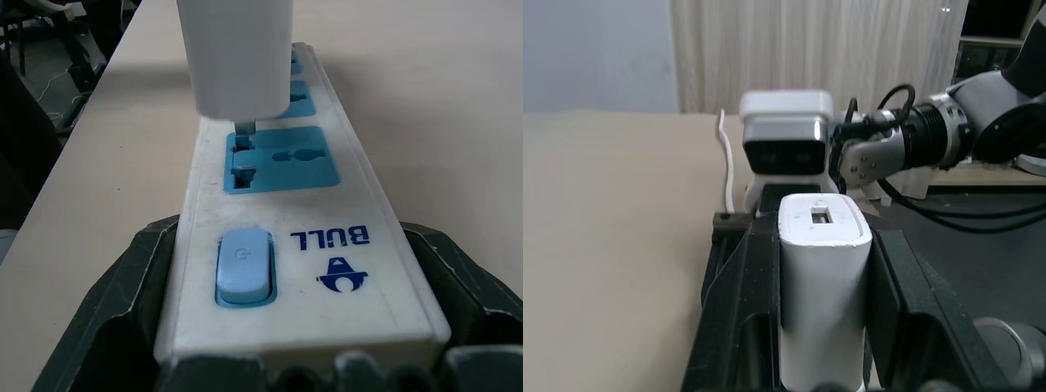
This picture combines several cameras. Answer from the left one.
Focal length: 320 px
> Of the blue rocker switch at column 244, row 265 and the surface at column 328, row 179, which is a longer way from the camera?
The surface at column 328, row 179
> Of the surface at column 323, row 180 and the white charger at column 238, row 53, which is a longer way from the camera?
The surface at column 323, row 180
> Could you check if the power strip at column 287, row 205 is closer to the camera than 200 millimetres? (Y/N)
Y
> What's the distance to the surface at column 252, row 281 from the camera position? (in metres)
0.063 metres
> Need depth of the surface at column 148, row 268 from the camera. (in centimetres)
6.6 centimetres
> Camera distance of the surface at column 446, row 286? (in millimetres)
65 millimetres
